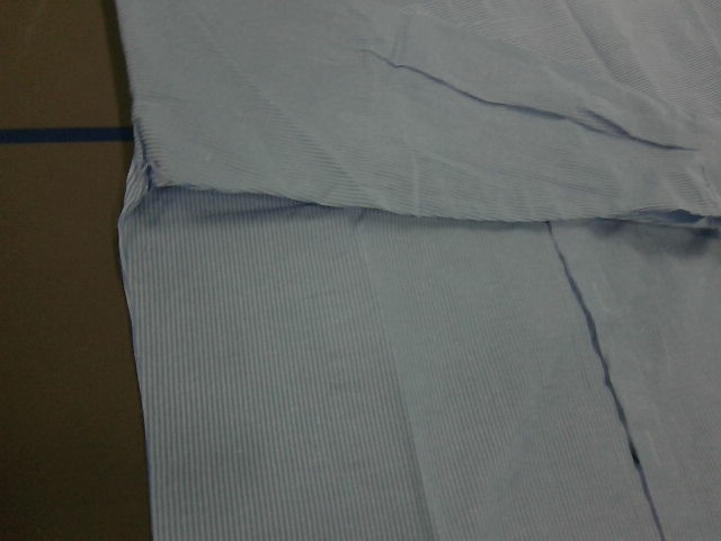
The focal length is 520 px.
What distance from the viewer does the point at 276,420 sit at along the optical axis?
26.0cm

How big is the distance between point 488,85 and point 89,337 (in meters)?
0.304

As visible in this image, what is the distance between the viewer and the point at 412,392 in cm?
28.3

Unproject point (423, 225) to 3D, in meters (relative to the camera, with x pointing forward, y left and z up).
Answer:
(0.323, -0.038, 0.029)

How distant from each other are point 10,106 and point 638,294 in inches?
15.69

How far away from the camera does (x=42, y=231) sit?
26.8 centimetres

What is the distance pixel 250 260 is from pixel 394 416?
114 millimetres

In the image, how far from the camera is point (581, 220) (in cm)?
36.0

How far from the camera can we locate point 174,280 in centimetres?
27.3

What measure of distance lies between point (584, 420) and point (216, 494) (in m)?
0.207

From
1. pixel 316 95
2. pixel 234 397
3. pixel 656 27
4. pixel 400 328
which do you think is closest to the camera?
pixel 234 397

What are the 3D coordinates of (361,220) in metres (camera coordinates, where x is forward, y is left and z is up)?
(0.313, 0.000, 0.032)

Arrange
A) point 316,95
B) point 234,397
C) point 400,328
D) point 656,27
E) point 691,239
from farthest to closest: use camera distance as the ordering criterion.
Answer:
1. point 656,27
2. point 691,239
3. point 316,95
4. point 400,328
5. point 234,397

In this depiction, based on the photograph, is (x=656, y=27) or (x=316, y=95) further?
(x=656, y=27)

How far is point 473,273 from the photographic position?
1.056 ft

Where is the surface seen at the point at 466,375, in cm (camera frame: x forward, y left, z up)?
(29.5, -6.0, -5.8)

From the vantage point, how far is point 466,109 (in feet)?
1.197

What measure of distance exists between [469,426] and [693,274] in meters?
0.210

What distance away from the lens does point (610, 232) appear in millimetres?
363

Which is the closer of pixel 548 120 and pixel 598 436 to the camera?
pixel 598 436

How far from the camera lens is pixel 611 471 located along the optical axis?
0.984 feet

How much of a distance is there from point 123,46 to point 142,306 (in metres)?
0.161

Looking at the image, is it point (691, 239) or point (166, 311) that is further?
point (691, 239)
